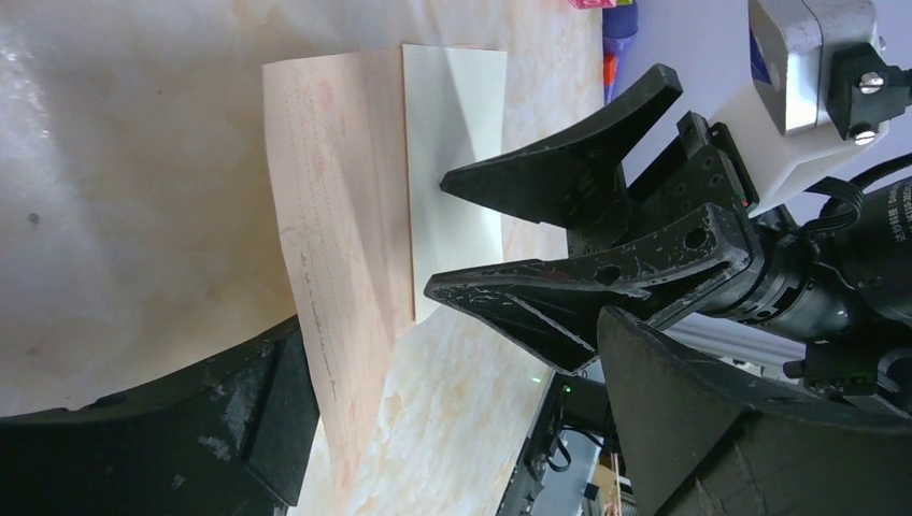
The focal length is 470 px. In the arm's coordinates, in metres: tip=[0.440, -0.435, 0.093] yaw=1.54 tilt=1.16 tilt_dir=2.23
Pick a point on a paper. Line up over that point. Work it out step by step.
Paper: at (454, 75)
Spot straight below the gripper: (308, 284)
Error right in the image ≈ 0.105 m
Error up in the image ≈ 0.088 m
Image right, in the arm's axes = (cos(yaw), sin(yaw)) = (cos(1.54), sin(1.54)) = (0.031, 1.000)
Image up, in the arm's axes = (-sin(yaw), cos(yaw)) = (-1.000, 0.031)
Move = error right · image right + error up · image up = 0.105 · (0.031, 1.000) + 0.088 · (-1.000, 0.031) = (-0.085, 0.108) m
Target = tip + move = (0.440, -0.435) + (-0.085, 0.108) = (0.355, -0.327) m
Length of the move = √((-0.085)² + 0.108²) = 0.137 m
Lined up already (within 0.02 m)? 0.137 ≥ 0.02, so no
